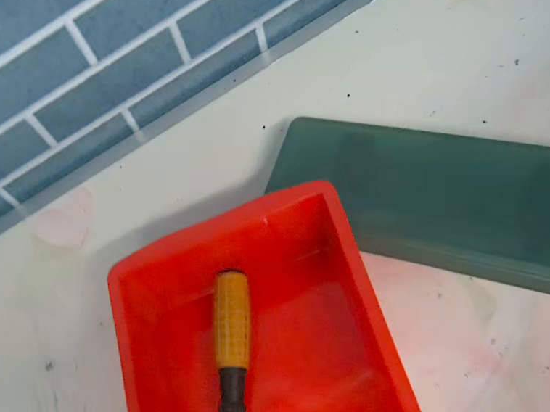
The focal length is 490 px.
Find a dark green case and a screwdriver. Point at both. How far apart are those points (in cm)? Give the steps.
Dark green case: pixel (523, 215), depth ≈ 26.2 cm
Screwdriver: pixel (233, 290), depth ≈ 28.5 cm
Gap in the image plane ≈ 16.1 cm
Depth gap = 28.5 − 26.2 = 2.3 cm
Total distance = √(gap in the image plane² + depth gap²) = √(16.1² + 2.3²) = 16.3 cm
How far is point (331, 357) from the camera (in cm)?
28.2
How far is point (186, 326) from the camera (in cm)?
31.5
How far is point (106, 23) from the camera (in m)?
0.34
